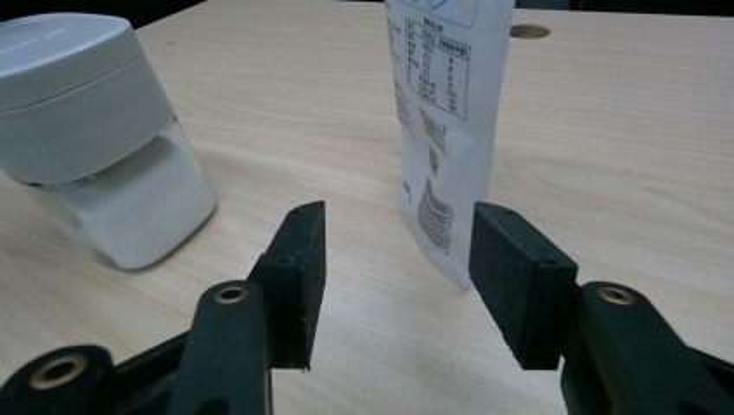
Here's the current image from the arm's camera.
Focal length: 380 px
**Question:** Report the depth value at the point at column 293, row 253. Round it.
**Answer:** It's roughly 8 centimetres from the lens.

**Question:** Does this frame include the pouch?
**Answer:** yes

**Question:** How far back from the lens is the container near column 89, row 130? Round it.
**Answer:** Its depth is about 16 centimetres.

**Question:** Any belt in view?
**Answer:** no

